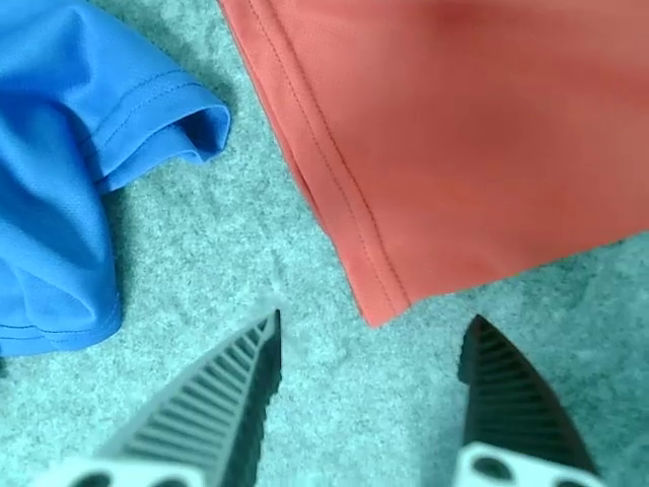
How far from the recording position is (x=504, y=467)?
76mm

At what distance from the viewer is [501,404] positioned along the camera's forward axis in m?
0.09

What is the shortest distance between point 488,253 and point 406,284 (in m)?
0.04

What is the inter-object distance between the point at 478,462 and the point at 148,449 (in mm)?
56

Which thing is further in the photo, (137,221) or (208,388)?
(137,221)

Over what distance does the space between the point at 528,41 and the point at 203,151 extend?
0.13 metres

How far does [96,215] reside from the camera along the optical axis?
0.605 feet

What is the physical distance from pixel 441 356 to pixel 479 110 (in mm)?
103

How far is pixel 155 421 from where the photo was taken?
3.42 inches

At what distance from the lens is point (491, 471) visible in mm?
75

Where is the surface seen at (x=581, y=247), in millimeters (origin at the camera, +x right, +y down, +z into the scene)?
(106, 1, 188)

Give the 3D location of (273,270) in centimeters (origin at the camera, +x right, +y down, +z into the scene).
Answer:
(-2.2, 1.1, 20.0)

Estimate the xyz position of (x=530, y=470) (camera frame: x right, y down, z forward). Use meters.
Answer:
(0.034, 0.037, 0.075)

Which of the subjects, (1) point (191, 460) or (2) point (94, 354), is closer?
(1) point (191, 460)

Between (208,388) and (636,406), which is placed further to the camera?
(636,406)

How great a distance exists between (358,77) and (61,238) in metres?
0.13

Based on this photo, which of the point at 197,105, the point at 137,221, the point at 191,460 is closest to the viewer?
the point at 191,460

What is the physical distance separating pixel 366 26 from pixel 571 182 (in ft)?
0.34

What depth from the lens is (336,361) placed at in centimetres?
20.3

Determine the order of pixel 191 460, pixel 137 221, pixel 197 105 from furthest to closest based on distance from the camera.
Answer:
pixel 137 221 > pixel 197 105 > pixel 191 460

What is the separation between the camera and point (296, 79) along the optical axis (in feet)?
0.61

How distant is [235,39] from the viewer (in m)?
0.19

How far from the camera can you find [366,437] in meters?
0.20
